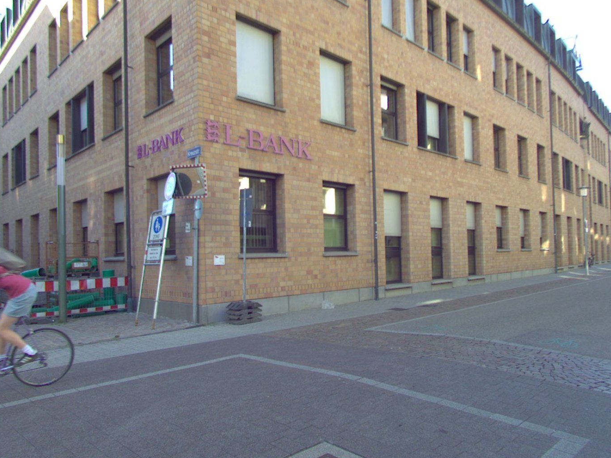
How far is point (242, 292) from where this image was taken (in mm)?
10485

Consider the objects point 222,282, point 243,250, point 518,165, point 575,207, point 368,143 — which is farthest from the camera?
point 575,207

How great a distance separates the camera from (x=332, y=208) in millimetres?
13861

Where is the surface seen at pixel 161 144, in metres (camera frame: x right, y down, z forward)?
(-3.60, -2.05, 11.03)

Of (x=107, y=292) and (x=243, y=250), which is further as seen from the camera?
(x=107, y=292)

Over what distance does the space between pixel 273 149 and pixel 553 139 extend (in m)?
23.7

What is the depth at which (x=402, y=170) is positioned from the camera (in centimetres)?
1586

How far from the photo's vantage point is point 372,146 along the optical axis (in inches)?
574

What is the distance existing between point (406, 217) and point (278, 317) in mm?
7046

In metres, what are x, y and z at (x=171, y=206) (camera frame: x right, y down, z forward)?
(-2.83, -0.46, 9.30)

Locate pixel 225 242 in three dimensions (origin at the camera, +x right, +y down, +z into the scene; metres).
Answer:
(-1.86, 0.32, 10.25)

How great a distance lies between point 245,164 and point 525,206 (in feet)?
60.6

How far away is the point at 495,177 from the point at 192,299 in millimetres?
16640

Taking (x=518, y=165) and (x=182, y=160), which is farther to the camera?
(x=518, y=165)

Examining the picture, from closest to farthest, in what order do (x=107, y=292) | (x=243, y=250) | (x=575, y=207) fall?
(x=243, y=250), (x=107, y=292), (x=575, y=207)

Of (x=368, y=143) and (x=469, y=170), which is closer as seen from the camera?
(x=368, y=143)

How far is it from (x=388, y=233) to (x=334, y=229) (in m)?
2.51

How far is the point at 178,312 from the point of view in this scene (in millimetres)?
10372

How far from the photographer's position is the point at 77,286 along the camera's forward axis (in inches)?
202

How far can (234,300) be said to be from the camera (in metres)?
10.3

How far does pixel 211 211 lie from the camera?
32.9 ft

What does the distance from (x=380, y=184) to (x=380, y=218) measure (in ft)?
3.64

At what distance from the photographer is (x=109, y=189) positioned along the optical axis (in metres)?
13.5
